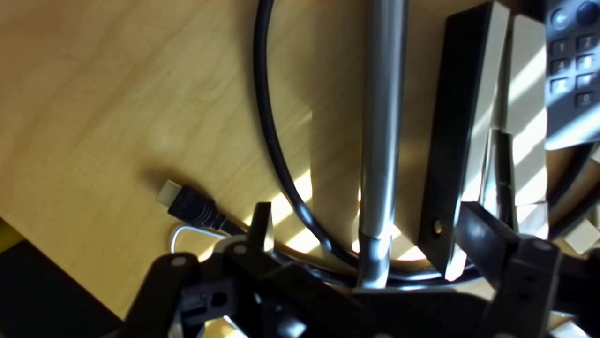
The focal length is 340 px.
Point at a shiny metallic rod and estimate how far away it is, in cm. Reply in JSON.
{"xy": [386, 25], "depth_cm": 16.3}
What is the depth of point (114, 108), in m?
0.20
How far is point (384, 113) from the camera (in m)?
0.17
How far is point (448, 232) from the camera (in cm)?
19.1
